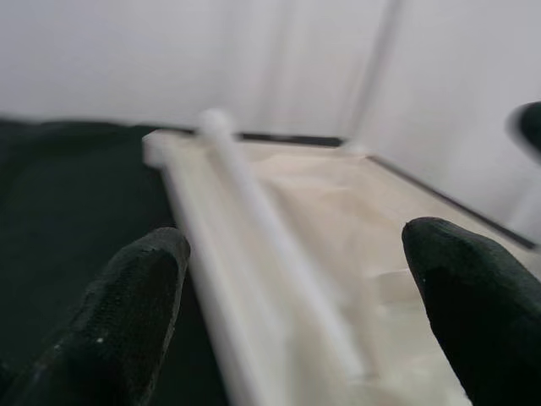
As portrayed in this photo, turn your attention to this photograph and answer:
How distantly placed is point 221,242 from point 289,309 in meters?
0.07

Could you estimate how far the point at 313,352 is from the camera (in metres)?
0.18

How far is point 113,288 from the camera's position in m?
0.07

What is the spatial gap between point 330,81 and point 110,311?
746mm

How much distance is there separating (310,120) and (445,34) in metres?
0.35

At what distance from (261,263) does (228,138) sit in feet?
0.62

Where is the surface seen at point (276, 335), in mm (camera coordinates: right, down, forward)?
(1, 73, 193)

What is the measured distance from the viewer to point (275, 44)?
2.163 feet

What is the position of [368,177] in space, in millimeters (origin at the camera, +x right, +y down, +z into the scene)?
(133, -38, 487)

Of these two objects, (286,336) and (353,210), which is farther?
(353,210)

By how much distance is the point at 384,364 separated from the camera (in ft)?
0.62

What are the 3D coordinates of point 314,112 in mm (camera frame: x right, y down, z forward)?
(88, -204, 762)

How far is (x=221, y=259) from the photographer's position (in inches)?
9.15

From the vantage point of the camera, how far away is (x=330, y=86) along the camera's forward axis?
741mm

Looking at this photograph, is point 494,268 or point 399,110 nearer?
point 494,268

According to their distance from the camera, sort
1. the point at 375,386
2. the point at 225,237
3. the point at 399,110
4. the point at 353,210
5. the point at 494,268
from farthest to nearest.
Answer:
the point at 399,110 → the point at 353,210 → the point at 225,237 → the point at 375,386 → the point at 494,268

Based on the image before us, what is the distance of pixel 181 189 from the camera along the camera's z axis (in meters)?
0.30

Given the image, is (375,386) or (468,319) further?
(375,386)

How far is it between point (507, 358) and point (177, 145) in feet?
1.23

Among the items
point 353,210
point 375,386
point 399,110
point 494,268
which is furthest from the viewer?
point 399,110

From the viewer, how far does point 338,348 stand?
0.18 metres

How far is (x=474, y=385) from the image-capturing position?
0.07m

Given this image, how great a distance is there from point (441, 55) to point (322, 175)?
0.54 meters
